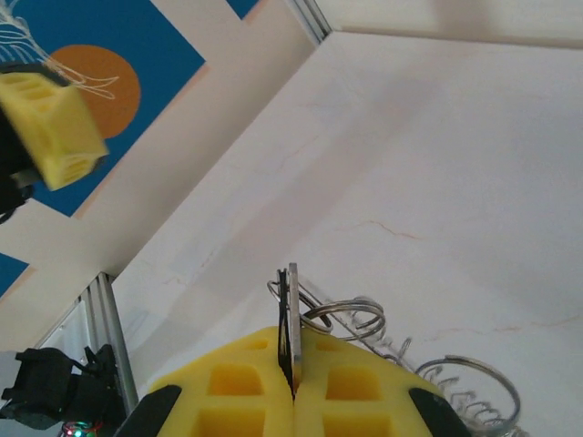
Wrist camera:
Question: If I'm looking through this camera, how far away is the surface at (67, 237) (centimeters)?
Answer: 71.6 centimeters.

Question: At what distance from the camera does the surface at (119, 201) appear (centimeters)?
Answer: 73.8 centimeters.

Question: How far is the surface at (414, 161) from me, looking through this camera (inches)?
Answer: 17.9 inches.

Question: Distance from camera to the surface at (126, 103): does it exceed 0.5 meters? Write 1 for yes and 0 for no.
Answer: 1

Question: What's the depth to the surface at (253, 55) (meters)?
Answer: 0.754 meters.

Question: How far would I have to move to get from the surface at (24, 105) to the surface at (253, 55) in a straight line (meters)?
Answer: 0.674 meters.

